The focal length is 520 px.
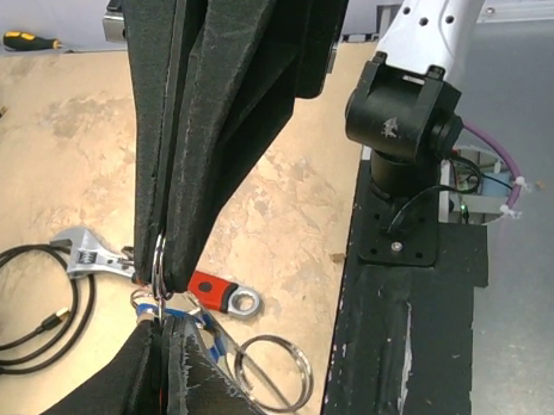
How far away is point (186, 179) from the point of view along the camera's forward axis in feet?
0.414

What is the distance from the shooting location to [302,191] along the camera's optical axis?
57.9 centimetres

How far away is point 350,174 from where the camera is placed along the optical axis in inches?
23.00

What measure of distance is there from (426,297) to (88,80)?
57.2 centimetres

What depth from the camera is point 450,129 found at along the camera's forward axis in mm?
444

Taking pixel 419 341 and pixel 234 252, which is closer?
pixel 419 341

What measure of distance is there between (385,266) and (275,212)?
0.130m

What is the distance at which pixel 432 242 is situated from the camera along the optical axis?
507mm

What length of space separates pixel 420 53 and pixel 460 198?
168mm

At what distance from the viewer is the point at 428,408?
0.425 m

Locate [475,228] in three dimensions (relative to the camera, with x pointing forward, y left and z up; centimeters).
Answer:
(51.6, -18.3, -2.1)

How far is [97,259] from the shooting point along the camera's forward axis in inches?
21.32

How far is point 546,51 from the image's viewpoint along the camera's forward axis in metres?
0.642

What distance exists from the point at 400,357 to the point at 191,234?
368mm

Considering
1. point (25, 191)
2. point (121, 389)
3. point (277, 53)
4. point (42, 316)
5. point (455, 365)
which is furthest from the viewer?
point (25, 191)

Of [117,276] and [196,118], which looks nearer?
[196,118]

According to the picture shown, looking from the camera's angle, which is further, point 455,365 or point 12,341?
point 12,341

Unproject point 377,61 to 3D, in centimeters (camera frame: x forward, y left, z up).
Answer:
(44.2, -7.9, 11.8)

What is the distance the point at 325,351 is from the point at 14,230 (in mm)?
404

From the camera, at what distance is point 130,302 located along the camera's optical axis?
0.519 m

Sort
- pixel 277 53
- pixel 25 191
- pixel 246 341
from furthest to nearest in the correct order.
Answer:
pixel 25 191
pixel 246 341
pixel 277 53

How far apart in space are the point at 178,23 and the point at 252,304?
400 mm

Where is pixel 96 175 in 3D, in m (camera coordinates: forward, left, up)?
(0.638, 0.232, 0.041)
